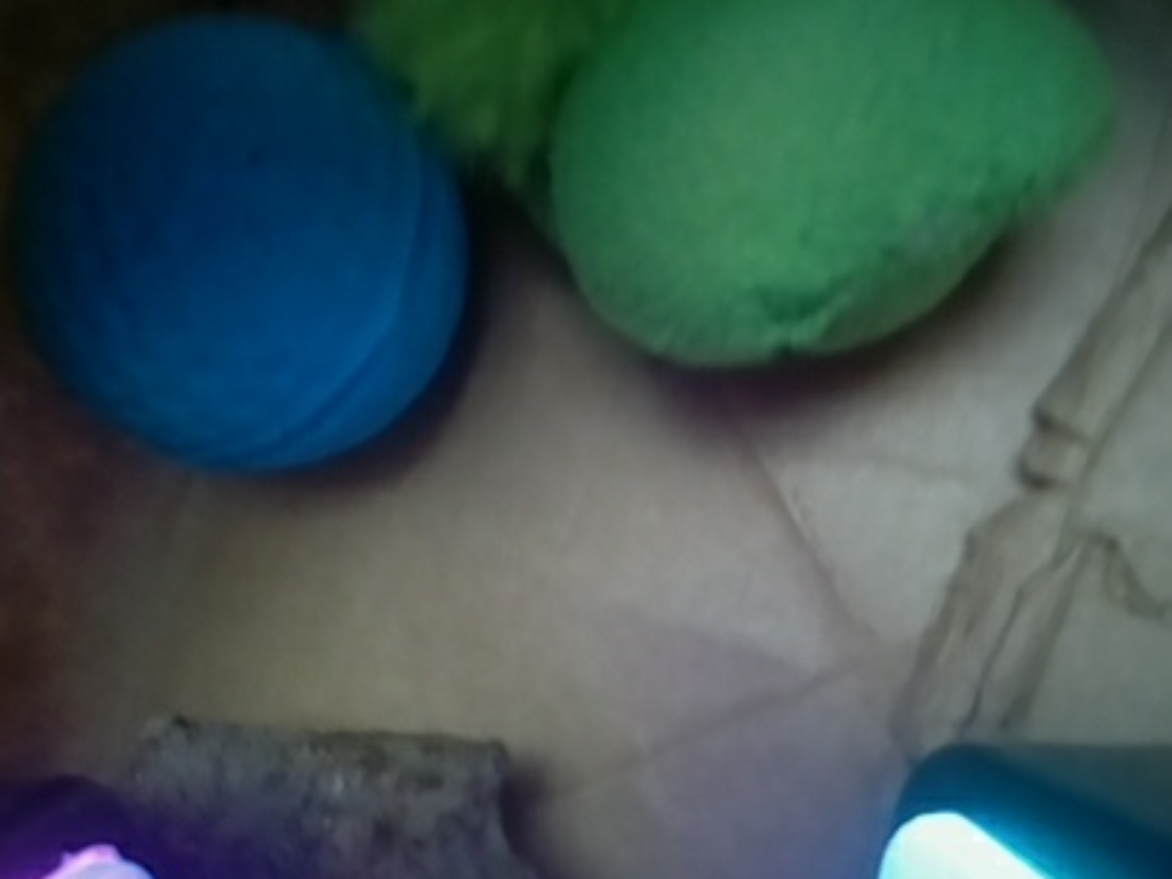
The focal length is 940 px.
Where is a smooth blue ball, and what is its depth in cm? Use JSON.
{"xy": [243, 243], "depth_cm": 7.4}
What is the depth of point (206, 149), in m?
0.07
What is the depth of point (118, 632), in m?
0.11
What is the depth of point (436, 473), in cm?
9.6
